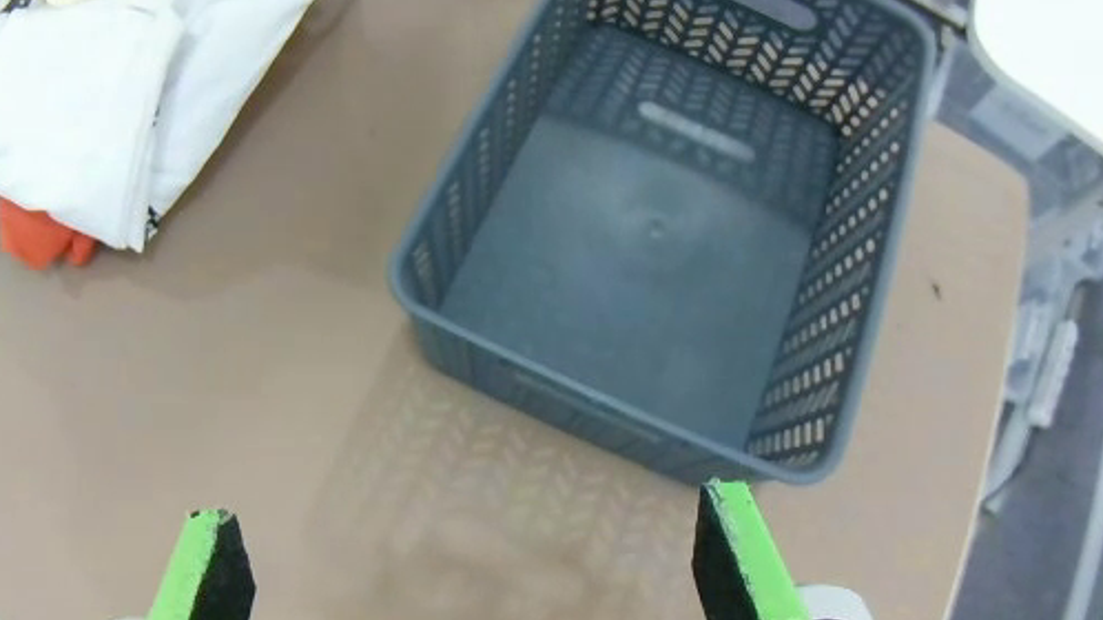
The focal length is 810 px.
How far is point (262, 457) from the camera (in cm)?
44.5
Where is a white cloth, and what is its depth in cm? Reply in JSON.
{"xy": [87, 109], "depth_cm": 40.2}
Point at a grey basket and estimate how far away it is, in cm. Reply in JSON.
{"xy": [647, 255], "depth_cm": 49.9}
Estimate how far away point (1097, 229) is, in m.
1.497
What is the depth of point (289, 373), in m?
0.462
